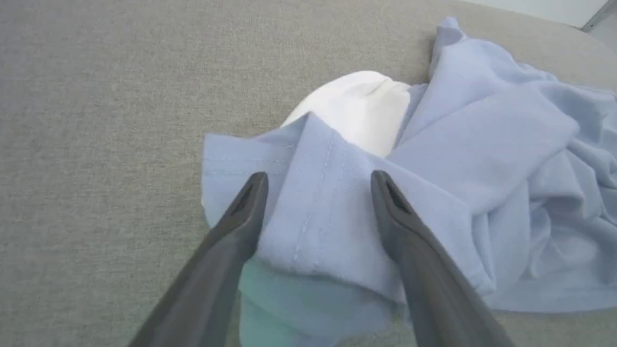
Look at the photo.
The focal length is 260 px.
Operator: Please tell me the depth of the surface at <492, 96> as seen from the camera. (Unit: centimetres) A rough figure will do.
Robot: About 15 centimetres from the camera.
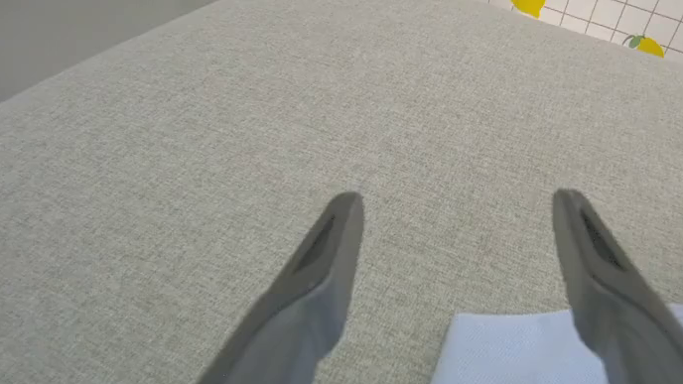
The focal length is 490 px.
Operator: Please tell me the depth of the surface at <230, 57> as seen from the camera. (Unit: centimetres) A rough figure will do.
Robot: About 34 centimetres from the camera.
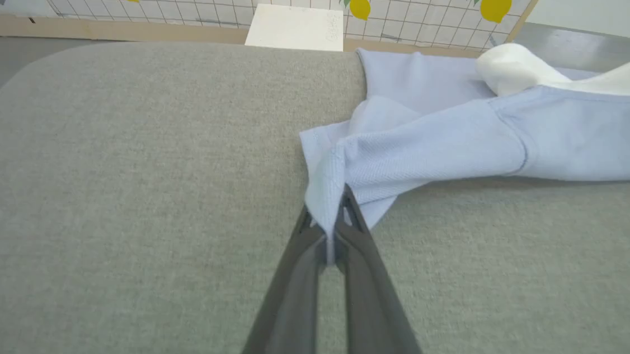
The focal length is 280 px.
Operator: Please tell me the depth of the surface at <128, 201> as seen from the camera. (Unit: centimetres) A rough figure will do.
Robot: About 17 centimetres from the camera.
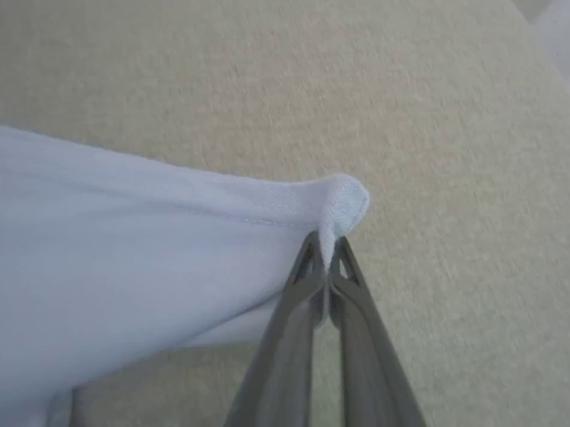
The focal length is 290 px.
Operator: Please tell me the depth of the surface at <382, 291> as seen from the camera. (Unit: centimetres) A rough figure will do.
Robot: About 14 centimetres from the camera.
